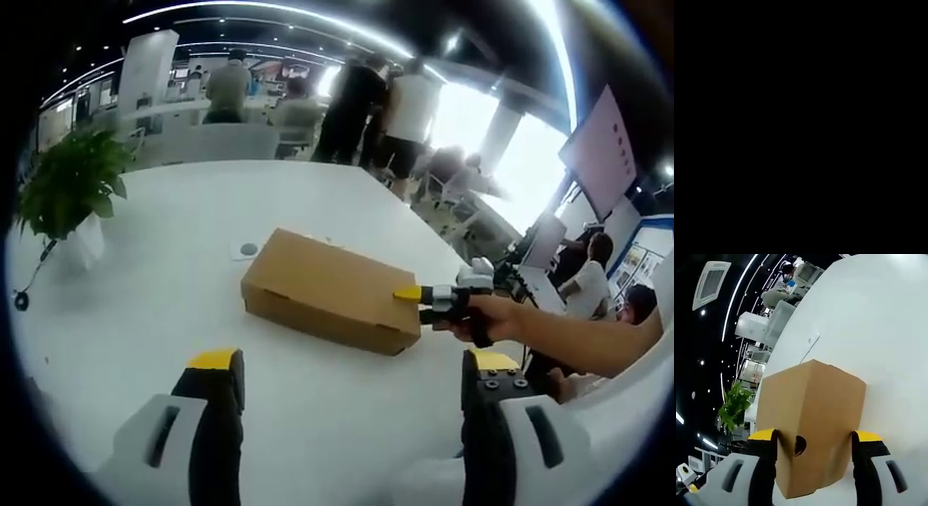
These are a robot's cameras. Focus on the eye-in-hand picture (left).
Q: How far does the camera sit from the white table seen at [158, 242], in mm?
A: 393
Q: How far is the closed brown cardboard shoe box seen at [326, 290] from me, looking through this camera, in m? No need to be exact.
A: 0.35
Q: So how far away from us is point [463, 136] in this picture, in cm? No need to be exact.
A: 353
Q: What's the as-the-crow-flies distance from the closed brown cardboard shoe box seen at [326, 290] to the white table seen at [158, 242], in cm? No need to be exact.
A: 44
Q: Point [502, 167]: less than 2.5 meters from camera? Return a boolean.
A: false
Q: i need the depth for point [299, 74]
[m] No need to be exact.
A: 2.49
